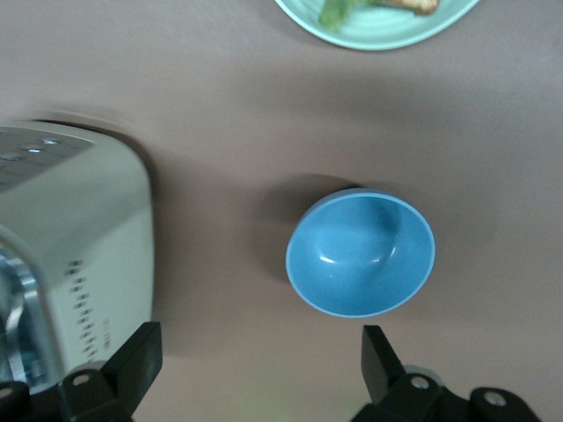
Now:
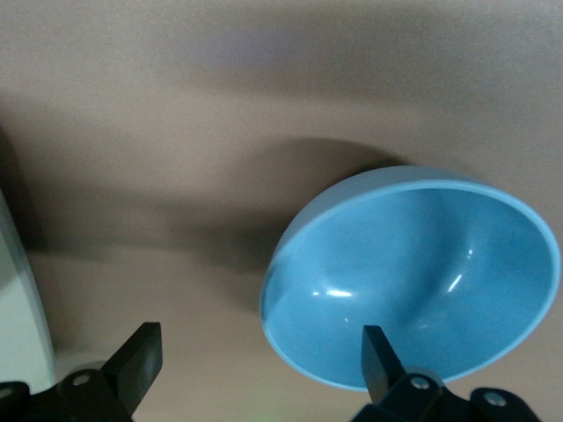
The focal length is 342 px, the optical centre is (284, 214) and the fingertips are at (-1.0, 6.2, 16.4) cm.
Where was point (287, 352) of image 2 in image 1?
[300, 289]
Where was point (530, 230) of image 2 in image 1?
[423, 229]
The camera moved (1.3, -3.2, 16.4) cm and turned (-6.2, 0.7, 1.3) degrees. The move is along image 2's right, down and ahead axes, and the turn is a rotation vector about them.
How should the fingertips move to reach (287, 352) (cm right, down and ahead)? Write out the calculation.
Same point in image 1: (300, 289)
Lens distortion: small
Without the rotation = (300, 289) rotated by (6.2, -0.7, -1.3) degrees = (297, 251)
Parallax in y = 251 - 352 = -101 px
Pixels from centre = 251 - 214 = 37 px
Depth = (focal length * move down - pixels from centre * move ahead) / parallax = (342 * (-3.2) - 37 * 16.4) / (-101) = (-1094.4 - 606.8) / (-101) = -1701.2 / (-101) = 16.8 cm
Right of the camera = (x - centre x) * depth / focal length = (287 - 284) * 16.8 / 342 = 0.1 cm
Down from the camera = (y - centre y) * depth / focal length = (352 - 214) * 16.8 / 342 = 6.8 cm
From the fingertips = (right, down, depth) - fingertips = (0.1, 6.8, 16.8) - (-1.0, 6.2, 16.4) = (1.1, 0.6, 0.4) cm
Would closing now pinch that exact spot? yes
